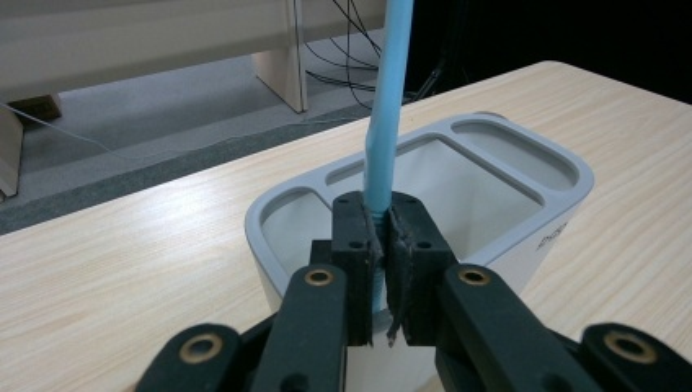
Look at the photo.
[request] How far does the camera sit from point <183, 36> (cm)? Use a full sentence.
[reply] Point <183, 36> has a depth from the camera of 133.4 centimetres.
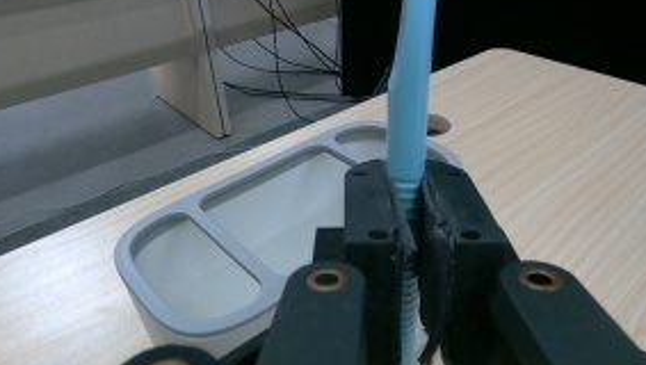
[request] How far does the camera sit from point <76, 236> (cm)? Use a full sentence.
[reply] Point <76, 236> has a depth from the camera of 39.2 centimetres.
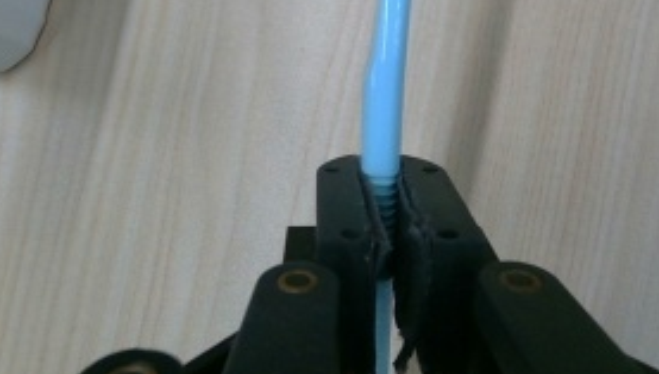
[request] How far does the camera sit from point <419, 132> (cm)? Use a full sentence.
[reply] Point <419, 132> has a depth from the camera of 16.2 centimetres.
